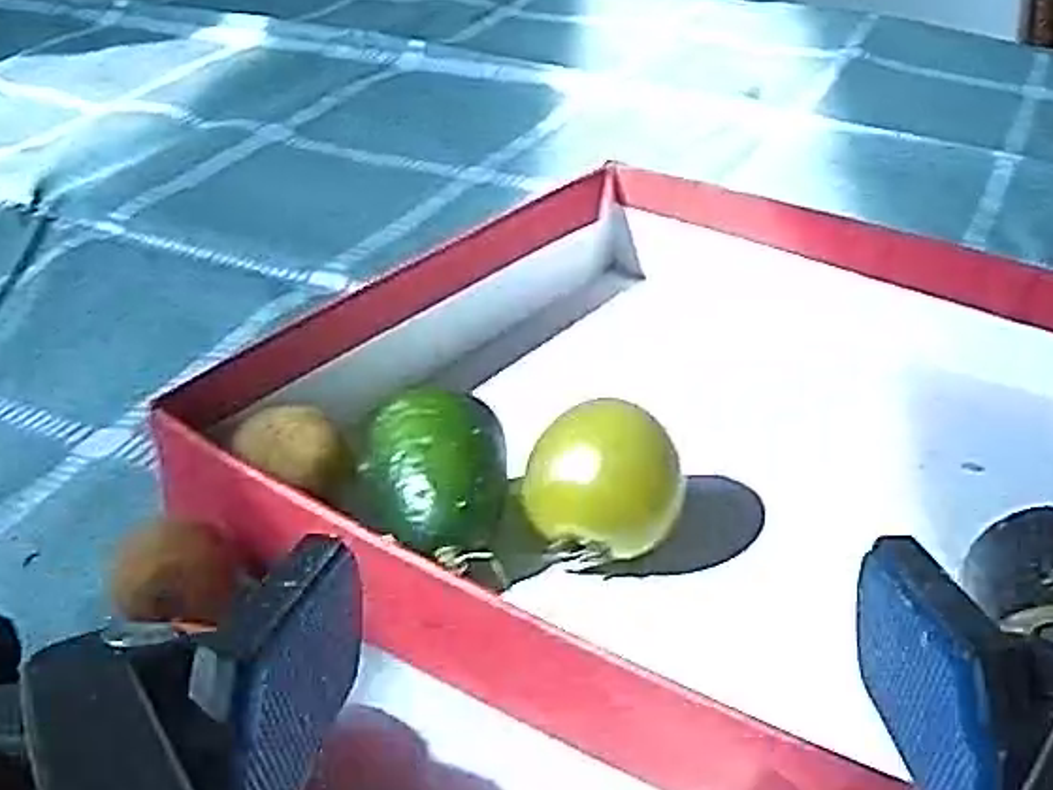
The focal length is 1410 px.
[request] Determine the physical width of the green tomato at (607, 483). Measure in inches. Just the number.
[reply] 1.3
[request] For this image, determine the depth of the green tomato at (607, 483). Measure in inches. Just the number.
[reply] 11.4
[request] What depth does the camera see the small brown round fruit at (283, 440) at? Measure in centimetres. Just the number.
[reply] 29.7
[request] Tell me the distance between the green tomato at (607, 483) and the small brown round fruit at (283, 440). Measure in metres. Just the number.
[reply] 0.071
